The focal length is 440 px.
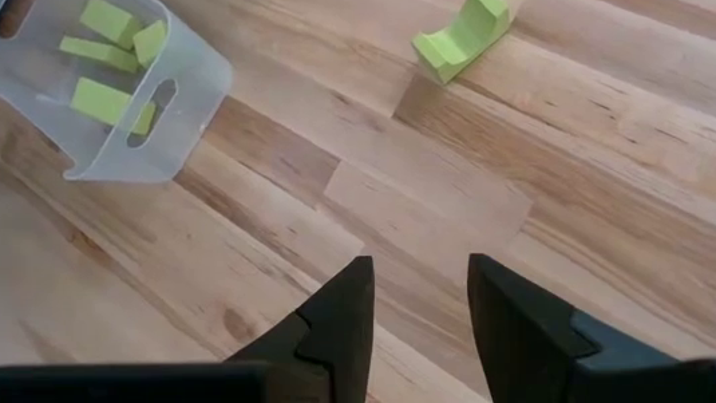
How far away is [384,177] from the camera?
31.9cm

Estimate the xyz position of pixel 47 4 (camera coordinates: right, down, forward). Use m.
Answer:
(-0.282, -0.179, 0.408)

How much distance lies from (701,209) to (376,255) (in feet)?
0.68

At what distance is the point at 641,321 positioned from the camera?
0.25 metres

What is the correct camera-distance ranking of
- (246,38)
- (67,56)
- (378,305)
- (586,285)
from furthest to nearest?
(67,56) → (246,38) → (378,305) → (586,285)

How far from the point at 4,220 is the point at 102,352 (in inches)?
7.25

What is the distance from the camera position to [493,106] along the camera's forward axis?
0.30m

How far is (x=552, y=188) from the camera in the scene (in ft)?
0.91

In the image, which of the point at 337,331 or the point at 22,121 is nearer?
the point at 337,331

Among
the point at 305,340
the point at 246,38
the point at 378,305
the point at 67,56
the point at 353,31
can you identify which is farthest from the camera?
the point at 67,56

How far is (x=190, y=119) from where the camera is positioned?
359 millimetres

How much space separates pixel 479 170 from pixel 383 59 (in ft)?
0.37

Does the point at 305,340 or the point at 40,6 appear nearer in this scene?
the point at 305,340

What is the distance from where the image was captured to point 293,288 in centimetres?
33.5

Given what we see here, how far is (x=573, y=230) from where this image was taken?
10.64 inches

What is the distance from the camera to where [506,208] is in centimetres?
28.7

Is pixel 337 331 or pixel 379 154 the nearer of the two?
pixel 337 331

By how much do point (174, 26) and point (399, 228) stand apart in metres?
0.21

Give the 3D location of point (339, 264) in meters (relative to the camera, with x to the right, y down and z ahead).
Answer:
(-0.013, 0.046, 0.324)

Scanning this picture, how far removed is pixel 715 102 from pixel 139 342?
0.46 metres

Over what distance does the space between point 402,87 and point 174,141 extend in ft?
0.62

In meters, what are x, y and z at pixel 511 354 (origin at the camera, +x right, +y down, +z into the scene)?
(0.028, 0.028, 0.078)

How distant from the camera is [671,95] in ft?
0.85
